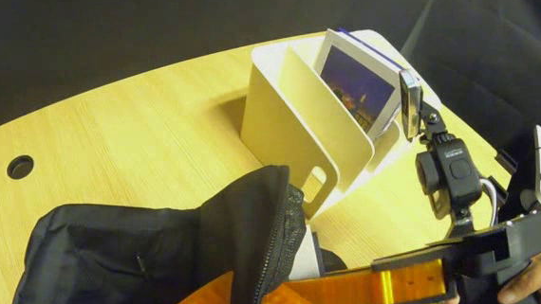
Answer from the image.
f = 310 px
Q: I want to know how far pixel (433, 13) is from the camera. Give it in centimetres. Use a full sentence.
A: The estimated depth of pixel (433, 13) from the camera is 101.2 centimetres.
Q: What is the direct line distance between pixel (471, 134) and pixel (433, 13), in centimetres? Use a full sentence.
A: distance from pixel (471, 134) to pixel (433, 13) is roughly 64.7 centimetres
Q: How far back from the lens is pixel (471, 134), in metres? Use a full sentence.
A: Pixel (471, 134) sits 0.756 metres from the camera.
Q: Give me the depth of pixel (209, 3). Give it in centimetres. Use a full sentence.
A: The estimated depth of pixel (209, 3) from the camera is 54.3 centimetres.
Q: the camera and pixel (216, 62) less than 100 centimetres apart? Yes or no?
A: Yes.
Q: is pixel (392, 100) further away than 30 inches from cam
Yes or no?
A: No.
